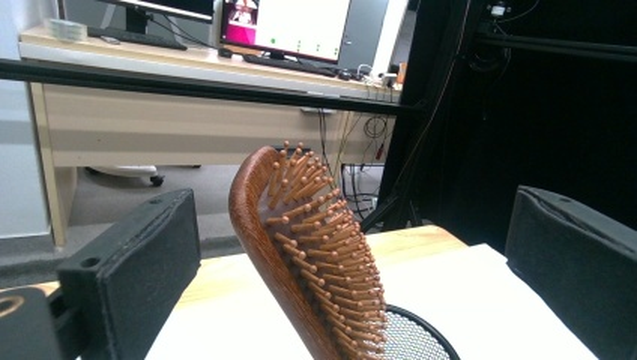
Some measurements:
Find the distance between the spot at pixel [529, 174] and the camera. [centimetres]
Depth: 122.0 centimetres.
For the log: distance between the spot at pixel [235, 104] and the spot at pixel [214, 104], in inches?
My estimate is 3.2 inches.
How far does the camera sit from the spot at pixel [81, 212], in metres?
About 1.408 metres.
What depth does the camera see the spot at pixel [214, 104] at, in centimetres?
That's 126.5 centimetres.
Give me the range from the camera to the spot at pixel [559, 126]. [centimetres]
About 111.5 centimetres from the camera.
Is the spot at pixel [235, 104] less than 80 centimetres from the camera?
No
